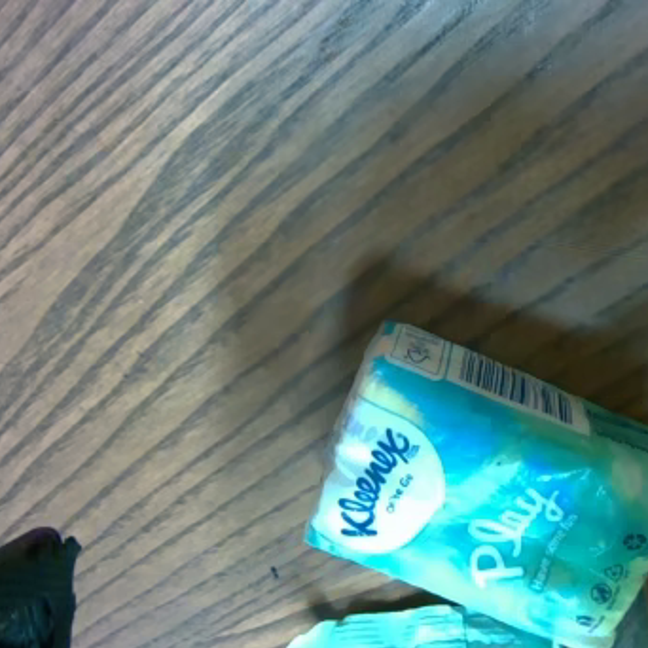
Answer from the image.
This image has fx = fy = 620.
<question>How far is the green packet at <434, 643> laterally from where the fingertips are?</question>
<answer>Right 1.1 cm</answer>
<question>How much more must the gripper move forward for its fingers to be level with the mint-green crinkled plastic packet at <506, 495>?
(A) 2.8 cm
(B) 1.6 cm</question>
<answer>A</answer>
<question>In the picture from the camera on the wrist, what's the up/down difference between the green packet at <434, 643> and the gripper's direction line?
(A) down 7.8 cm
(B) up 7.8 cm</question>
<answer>A</answer>
